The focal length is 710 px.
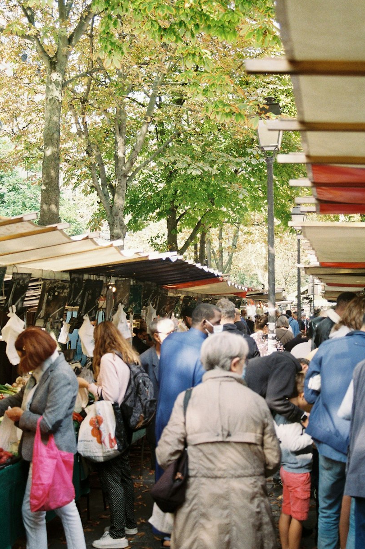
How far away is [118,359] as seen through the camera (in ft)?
21.4

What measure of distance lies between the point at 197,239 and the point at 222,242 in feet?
42.0

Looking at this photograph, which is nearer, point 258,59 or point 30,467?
point 258,59

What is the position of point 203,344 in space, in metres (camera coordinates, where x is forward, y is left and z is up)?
(3.81, -0.12, -0.37)

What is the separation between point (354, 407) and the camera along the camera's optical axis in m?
4.18

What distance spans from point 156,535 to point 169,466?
3241 mm

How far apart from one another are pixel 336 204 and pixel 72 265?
417cm

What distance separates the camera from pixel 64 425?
544 cm

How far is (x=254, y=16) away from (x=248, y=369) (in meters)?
7.12

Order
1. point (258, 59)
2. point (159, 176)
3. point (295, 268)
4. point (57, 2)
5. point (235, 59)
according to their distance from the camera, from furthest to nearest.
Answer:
1. point (295, 268)
2. point (159, 176)
3. point (235, 59)
4. point (57, 2)
5. point (258, 59)

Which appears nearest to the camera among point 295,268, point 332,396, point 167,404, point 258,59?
point 258,59

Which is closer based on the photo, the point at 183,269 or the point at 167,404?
the point at 167,404

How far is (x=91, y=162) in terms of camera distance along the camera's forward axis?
19.6 m

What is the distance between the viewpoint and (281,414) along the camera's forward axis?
5.81 m

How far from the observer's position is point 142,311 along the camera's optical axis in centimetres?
1326

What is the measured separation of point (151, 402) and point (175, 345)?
0.87m

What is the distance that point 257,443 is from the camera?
3.63 meters

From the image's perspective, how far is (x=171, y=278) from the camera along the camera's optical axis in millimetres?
13104

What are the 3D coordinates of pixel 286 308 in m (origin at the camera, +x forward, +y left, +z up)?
(62.62, -9.24, -2.98)

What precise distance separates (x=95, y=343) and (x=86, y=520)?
204 cm

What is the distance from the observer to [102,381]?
6509 mm

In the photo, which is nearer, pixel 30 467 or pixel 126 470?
pixel 30 467

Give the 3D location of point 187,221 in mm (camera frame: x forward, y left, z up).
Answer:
(25509, -187, 1913)
